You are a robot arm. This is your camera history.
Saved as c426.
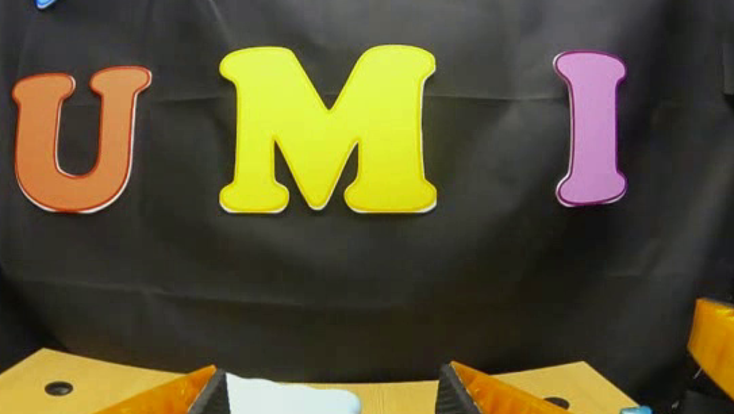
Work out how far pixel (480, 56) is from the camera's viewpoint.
About 63.6 cm from the camera.

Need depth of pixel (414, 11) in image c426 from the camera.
I'd estimate 62.6 cm.

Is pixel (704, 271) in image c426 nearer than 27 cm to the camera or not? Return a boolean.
false

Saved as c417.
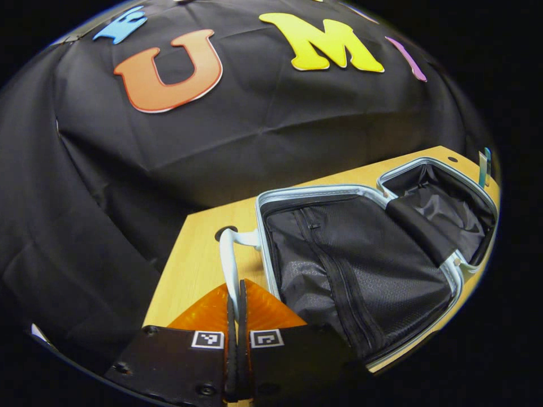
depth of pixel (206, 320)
Its depth is about 7.0 cm.

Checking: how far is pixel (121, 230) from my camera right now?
That's 40.4 cm.

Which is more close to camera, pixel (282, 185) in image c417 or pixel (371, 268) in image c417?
That's pixel (371, 268) in image c417.

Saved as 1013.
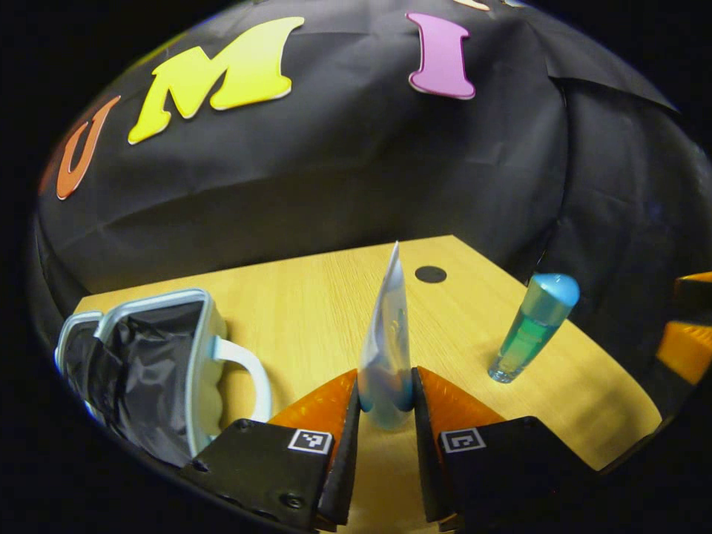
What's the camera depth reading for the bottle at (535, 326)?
Looks like 12.3 cm.

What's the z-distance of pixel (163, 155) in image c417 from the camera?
37.4 cm, roughly.

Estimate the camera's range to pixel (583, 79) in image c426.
It's roughly 63.4 cm from the lens.

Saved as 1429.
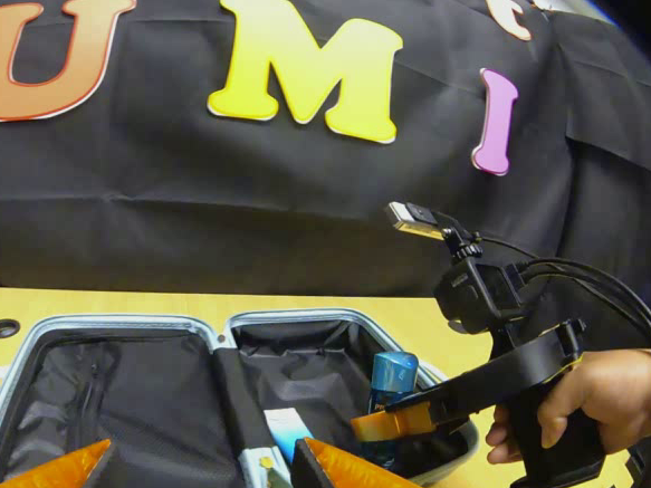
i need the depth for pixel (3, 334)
It's 30.5 cm away.

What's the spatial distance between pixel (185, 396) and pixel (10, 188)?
~44.9 cm

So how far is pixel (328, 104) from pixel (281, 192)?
They're about 19.4 cm apart.

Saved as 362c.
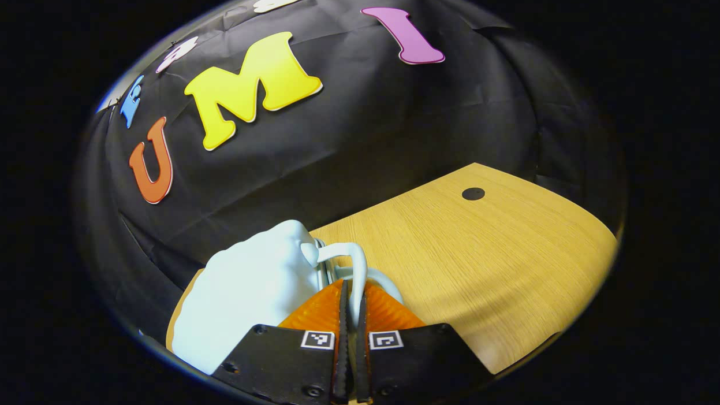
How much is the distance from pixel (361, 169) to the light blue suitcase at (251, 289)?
Estimated: 35.1 cm.

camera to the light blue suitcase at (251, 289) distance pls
Close to 12.0 cm.

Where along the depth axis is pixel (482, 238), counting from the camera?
About 23.0 cm from the camera.

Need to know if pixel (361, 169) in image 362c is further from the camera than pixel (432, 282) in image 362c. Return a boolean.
true

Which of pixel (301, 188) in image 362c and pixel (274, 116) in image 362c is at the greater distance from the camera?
It would be pixel (301, 188) in image 362c.

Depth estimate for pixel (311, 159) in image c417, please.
About 46.0 cm.

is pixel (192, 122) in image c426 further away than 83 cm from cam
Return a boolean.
false

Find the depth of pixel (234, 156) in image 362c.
34.8 cm.

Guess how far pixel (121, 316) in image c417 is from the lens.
It's 28.5 cm away.

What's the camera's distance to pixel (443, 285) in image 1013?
It's about 32.0 cm away.

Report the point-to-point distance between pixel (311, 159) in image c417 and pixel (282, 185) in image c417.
Just about 11.4 cm.

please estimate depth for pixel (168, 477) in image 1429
That's 18.4 cm.

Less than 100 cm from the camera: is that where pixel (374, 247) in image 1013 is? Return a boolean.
true

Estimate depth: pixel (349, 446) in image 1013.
Roughly 6.2 cm from the viewpoint.

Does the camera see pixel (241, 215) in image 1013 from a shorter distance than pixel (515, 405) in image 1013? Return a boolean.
false

